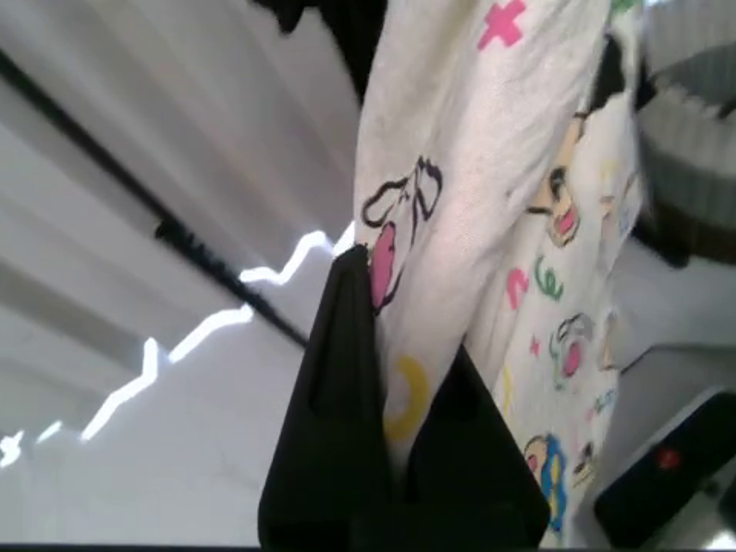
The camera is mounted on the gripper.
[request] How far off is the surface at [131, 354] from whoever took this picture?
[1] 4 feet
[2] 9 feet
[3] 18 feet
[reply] 1
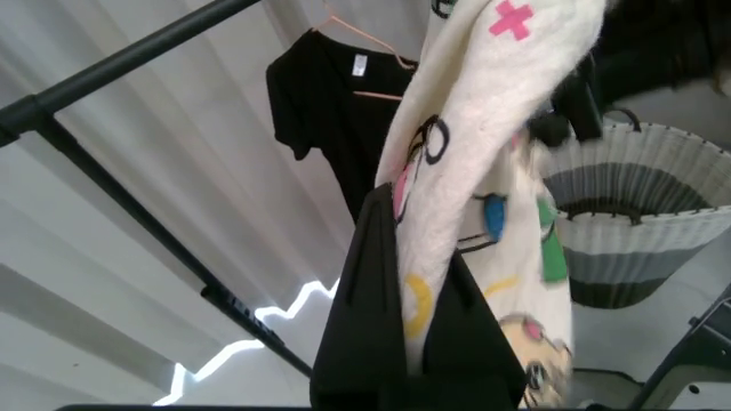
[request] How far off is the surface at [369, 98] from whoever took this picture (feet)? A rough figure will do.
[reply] 2 feet
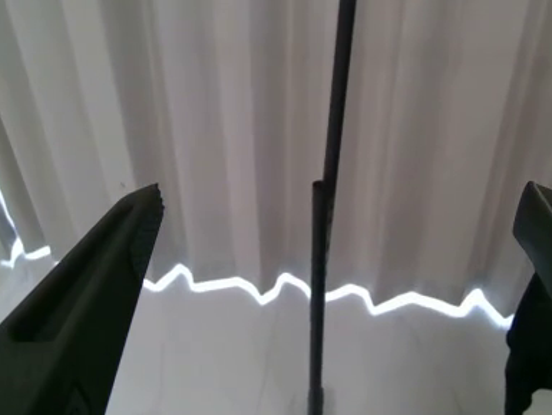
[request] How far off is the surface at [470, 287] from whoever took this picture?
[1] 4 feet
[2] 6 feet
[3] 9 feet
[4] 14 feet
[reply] 1
